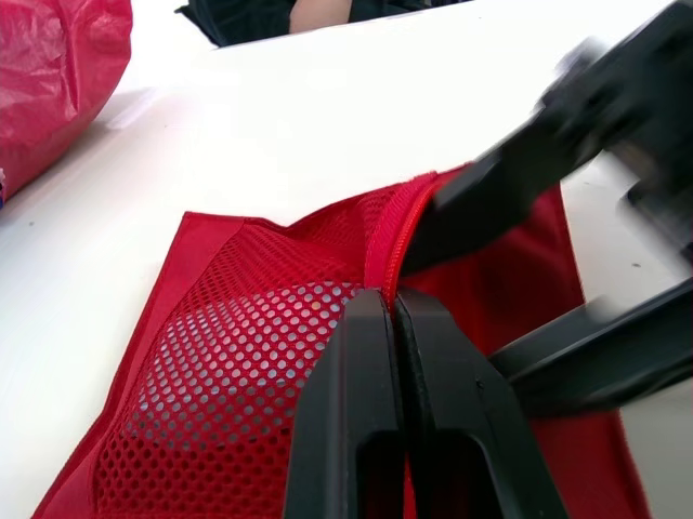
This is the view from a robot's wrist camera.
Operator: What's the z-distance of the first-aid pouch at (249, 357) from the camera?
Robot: Approx. 11.9 centimetres
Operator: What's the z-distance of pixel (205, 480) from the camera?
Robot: Approx. 10.6 centimetres
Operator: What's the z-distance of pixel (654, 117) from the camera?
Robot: Approx. 9.6 centimetres
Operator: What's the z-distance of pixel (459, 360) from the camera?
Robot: Approx. 6.7 centimetres
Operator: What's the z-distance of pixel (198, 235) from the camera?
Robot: Approx. 19.9 centimetres
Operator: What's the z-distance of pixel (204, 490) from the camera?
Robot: Approx. 10.6 centimetres
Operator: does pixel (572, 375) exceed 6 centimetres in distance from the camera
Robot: Yep
